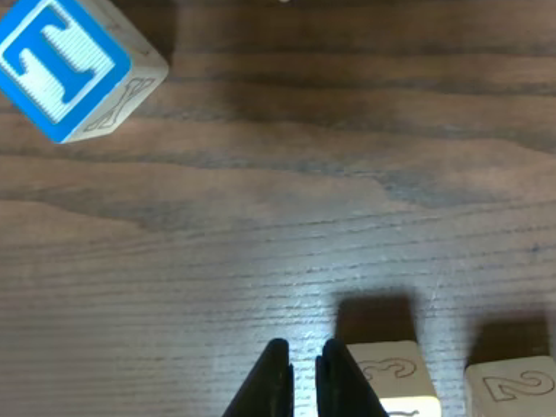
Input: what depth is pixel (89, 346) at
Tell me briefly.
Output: The depth of pixel (89, 346) is 0.171 metres.
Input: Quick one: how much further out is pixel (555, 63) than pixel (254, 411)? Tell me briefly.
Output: The extra depth of pixel (555, 63) over pixel (254, 411) is 0.068 metres.
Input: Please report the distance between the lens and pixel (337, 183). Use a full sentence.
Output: The distance from the camera to pixel (337, 183) comes out to 0.148 metres.
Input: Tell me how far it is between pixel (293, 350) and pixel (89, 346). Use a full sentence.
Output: The real-world distance between pixel (293, 350) and pixel (89, 346) is approximately 0.073 metres.
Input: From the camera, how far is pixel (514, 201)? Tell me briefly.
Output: Pixel (514, 201) sits 0.145 metres from the camera.
